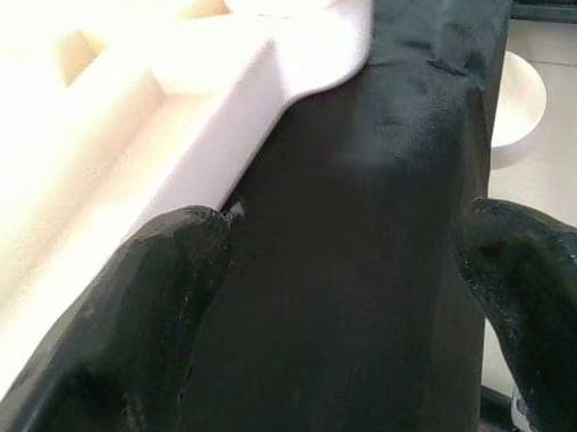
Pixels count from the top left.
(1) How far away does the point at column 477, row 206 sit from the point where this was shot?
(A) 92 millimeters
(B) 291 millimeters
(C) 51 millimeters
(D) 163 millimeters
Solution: A
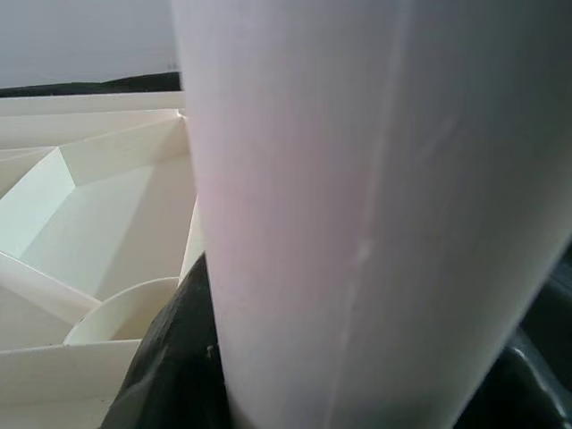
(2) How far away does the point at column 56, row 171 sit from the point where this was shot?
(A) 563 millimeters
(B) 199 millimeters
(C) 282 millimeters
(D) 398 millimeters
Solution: C
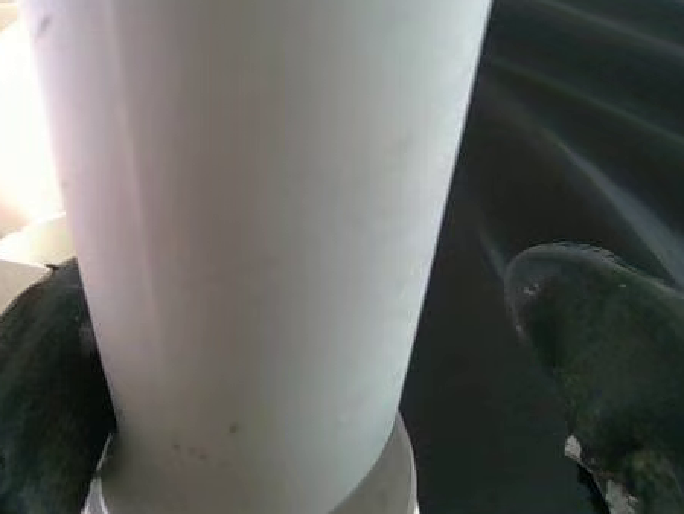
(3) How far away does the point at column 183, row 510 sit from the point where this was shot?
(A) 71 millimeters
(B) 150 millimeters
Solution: A
